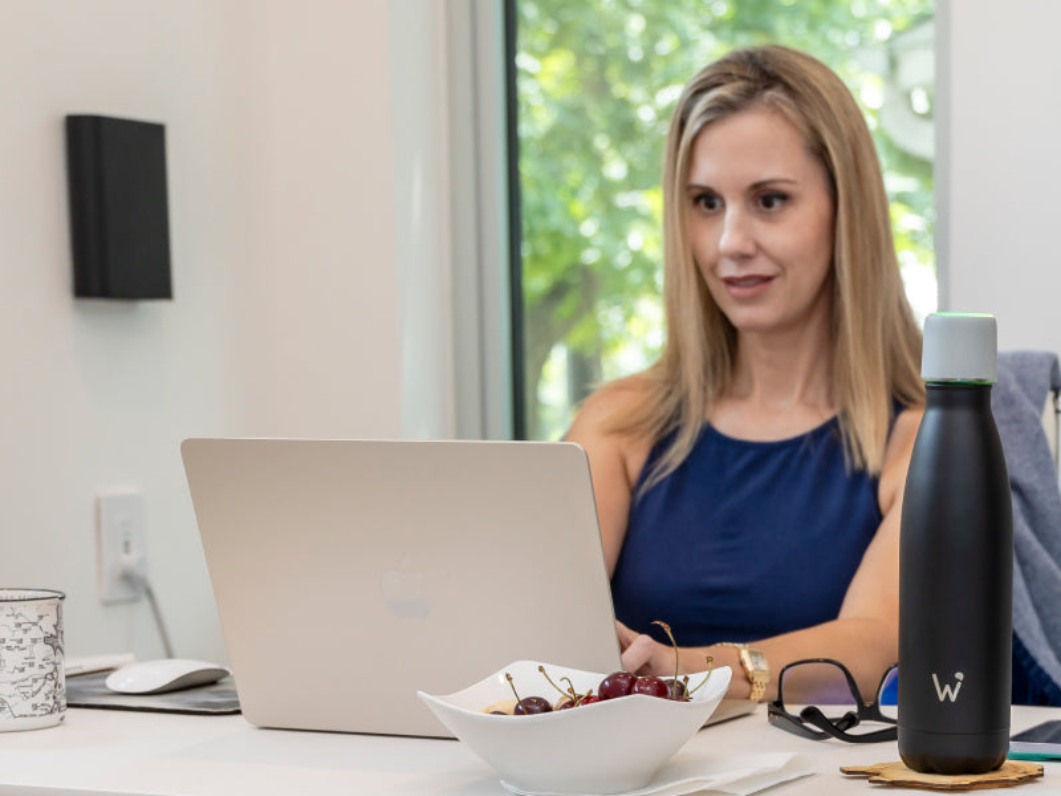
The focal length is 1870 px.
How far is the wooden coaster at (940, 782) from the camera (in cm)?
108.6
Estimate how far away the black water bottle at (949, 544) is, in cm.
107.4
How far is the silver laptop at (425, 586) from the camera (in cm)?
124.9
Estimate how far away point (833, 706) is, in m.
1.273
